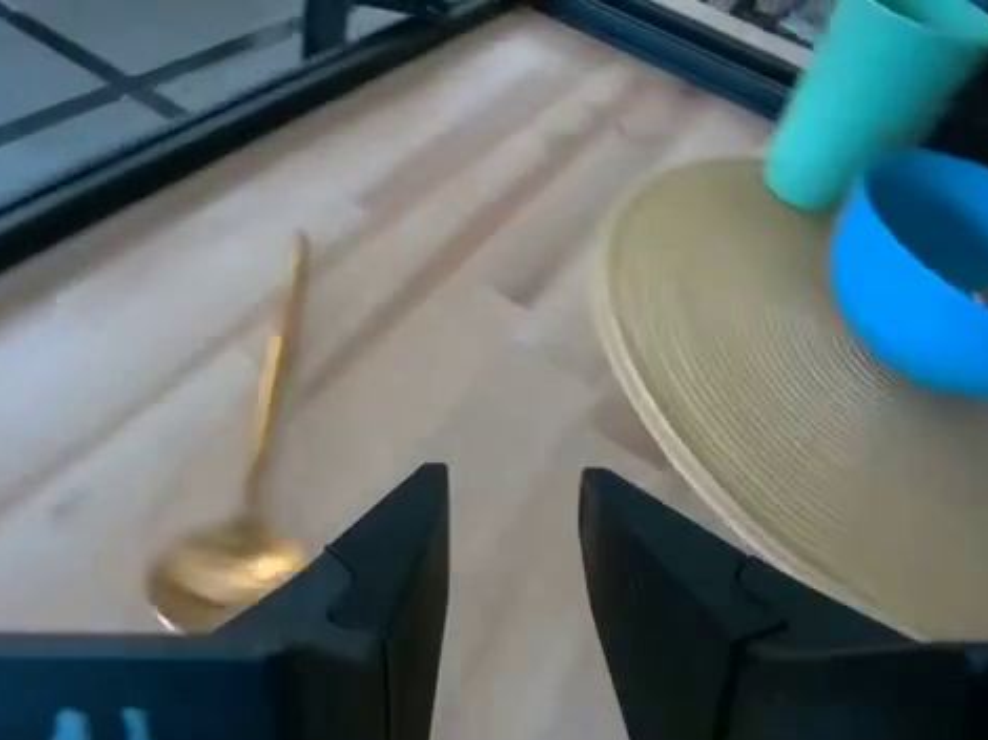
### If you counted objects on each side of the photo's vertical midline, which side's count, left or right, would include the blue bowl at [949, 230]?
right

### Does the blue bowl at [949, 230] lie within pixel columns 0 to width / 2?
no

